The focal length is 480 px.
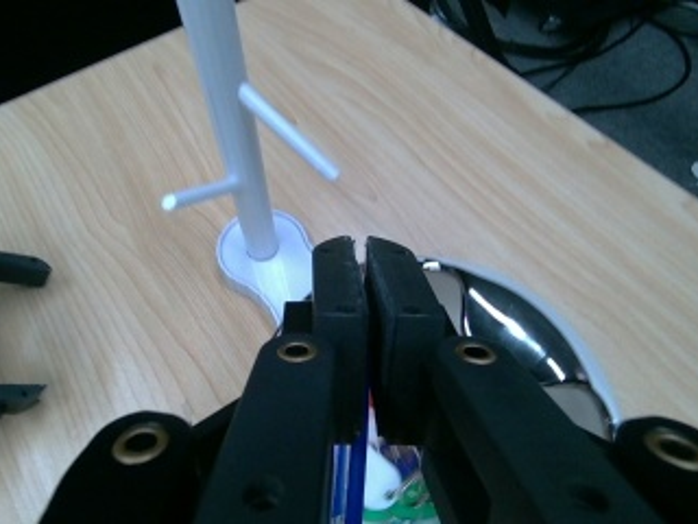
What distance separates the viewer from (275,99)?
38.6 cm

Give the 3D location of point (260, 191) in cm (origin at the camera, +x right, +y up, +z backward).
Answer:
(-4.6, 3.7, -24.3)

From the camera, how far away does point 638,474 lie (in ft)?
0.186

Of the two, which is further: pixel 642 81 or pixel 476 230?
pixel 642 81

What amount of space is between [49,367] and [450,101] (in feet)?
1.116

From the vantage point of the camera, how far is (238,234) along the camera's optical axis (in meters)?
0.302

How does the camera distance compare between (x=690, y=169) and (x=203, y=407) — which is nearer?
(x=203, y=407)

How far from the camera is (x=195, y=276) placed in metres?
0.302

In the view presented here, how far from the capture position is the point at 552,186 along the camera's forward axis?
339 mm

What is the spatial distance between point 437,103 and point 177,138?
20.7 cm

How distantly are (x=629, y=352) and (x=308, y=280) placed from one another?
0.616 ft

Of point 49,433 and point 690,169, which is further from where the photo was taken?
point 690,169

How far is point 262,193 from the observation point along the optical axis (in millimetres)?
245

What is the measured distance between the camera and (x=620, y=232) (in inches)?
12.56

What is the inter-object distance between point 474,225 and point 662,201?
12.9 cm

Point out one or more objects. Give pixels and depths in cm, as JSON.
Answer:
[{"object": "post", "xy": [234, 140], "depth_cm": 20.9}]

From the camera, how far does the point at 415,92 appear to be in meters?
0.387

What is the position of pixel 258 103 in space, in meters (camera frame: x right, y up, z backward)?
(-0.037, 0.064, -0.190)
